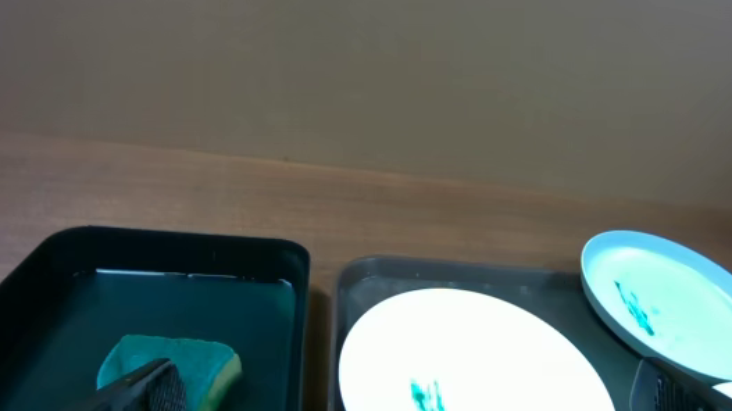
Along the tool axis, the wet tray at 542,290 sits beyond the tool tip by 29.6 cm.
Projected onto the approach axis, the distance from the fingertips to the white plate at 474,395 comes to 15.6 cm.
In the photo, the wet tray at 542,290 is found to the right of the gripper.
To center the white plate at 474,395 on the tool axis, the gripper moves 4.5 cm to the right and 17.1 cm down.
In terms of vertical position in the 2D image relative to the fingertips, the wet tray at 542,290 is further up.
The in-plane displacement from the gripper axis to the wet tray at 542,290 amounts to 12.9 cm to the right and 18.1 cm down.
